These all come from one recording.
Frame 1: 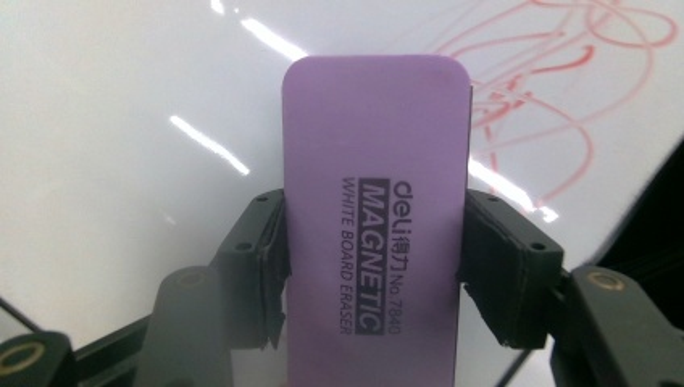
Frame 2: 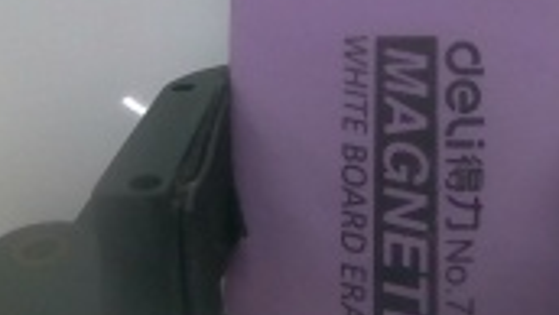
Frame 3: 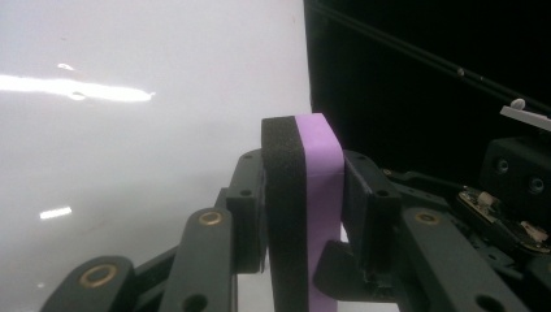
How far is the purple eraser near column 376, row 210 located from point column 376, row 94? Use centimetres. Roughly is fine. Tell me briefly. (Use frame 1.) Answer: 3 centimeters or so.
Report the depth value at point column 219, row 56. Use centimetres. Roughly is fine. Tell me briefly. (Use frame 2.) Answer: Its depth is about 14 centimeters.
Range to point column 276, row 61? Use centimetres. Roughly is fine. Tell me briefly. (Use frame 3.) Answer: The depth is 30 centimeters.
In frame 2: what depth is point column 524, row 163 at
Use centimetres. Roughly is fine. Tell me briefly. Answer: 8 centimeters or so.
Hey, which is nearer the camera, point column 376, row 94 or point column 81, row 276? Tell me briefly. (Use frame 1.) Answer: Point column 376, row 94, by the look of it.
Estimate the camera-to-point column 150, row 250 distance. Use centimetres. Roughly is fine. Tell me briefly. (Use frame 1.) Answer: 13 centimeters or so.
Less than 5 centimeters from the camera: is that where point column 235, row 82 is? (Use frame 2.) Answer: no
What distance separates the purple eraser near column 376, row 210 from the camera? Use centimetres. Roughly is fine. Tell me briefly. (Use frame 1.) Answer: 8 centimeters from the camera.
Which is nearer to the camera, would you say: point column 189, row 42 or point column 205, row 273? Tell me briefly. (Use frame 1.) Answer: Point column 205, row 273, I think.
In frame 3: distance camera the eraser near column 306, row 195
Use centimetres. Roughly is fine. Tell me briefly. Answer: Estimated at 9 centimeters.
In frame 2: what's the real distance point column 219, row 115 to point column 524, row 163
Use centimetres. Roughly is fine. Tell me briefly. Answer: Just about 4 centimeters.
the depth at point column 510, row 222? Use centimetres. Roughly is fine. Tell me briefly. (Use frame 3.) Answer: It's 14 centimeters away.
